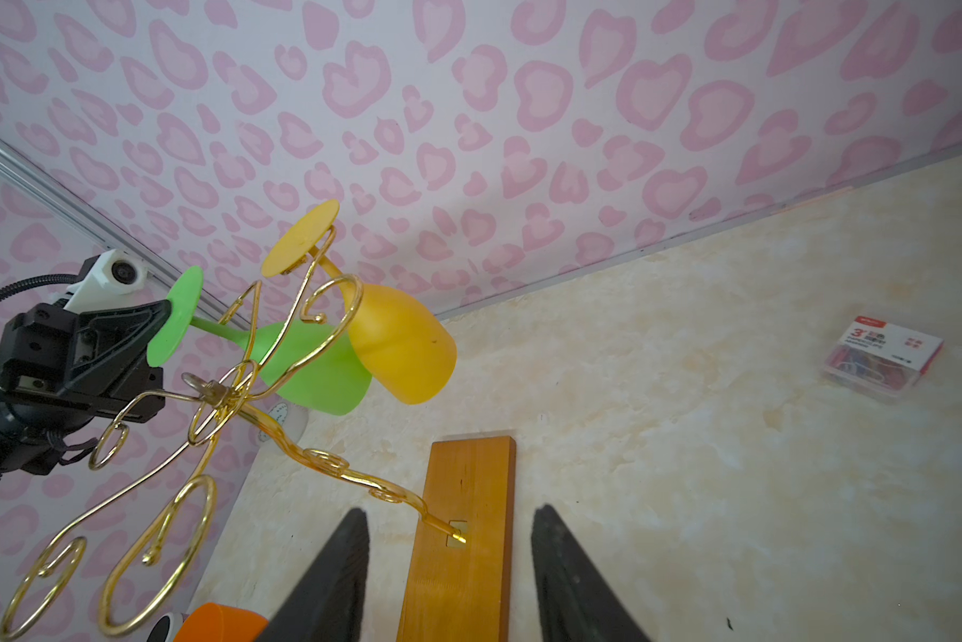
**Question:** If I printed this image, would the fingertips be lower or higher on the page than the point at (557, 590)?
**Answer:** Higher

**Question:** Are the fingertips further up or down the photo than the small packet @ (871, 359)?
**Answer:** Down

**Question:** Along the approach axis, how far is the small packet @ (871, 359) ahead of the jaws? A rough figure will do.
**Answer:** 7 inches

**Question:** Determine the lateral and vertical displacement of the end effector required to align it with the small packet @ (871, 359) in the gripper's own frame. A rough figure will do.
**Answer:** Right: 14 inches and down: 3 inches

